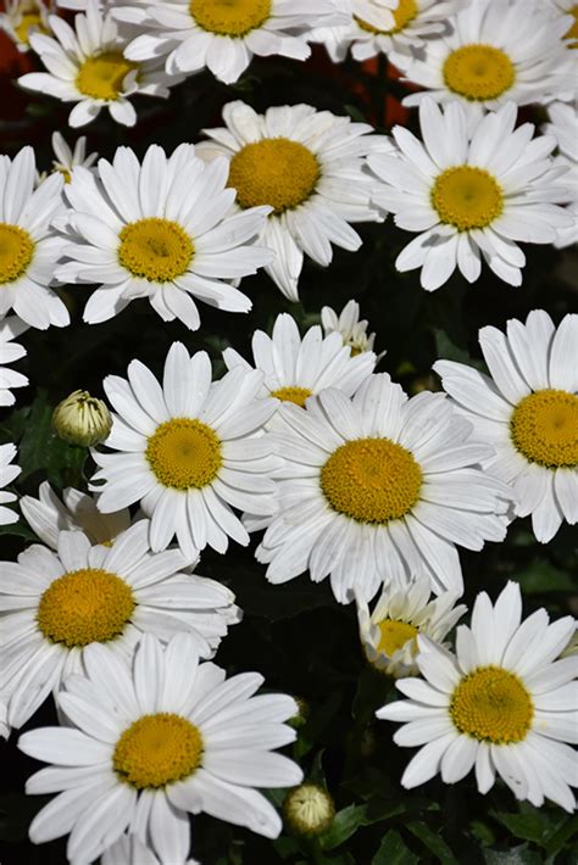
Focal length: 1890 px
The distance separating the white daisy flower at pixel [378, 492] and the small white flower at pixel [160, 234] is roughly 10.7 cm.
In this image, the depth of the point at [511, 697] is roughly 47.6 cm.
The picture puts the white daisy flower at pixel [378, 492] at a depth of 50.5 cm.
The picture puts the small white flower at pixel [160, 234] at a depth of 55.2 cm.
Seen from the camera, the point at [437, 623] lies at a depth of 48.7 cm.
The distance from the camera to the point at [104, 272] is 53.7 cm.
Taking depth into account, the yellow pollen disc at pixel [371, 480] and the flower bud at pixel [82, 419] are 7.9 cm apart.
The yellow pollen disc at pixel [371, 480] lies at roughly 50.8 cm from the camera.
